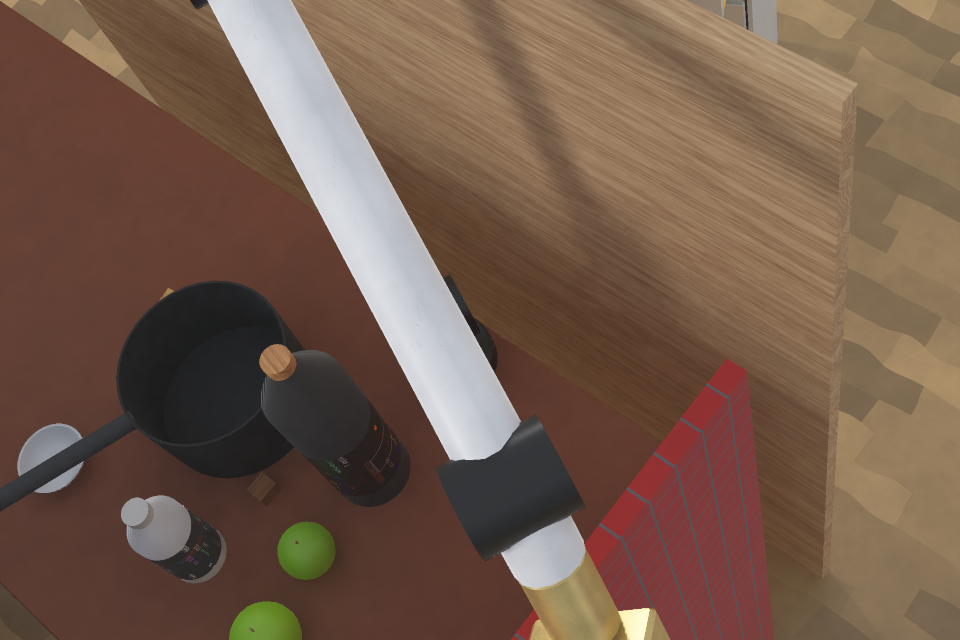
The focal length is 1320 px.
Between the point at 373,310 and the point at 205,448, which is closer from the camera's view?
the point at 373,310

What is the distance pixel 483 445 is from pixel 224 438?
0.59 meters

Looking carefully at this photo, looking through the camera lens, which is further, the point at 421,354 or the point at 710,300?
the point at 710,300

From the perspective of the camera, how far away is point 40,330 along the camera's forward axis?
1665 millimetres

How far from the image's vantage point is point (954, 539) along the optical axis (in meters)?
2.12

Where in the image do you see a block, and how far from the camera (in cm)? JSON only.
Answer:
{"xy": [264, 489], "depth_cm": 148.0}

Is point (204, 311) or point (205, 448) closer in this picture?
point (205, 448)

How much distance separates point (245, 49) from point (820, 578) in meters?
1.50

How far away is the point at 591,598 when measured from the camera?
36.82 inches

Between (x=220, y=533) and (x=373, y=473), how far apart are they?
222 millimetres

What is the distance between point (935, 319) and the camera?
227.8cm

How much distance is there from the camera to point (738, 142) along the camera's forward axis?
1.10m

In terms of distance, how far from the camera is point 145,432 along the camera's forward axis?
1434 millimetres

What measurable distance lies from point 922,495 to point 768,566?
276 mm

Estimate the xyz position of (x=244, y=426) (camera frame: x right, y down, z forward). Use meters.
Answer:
(-0.252, 0.114, 1.412)

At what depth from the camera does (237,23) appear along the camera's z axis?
0.97m

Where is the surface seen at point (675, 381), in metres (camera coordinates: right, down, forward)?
(0.263, 0.083, 1.779)

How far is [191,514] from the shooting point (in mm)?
1410
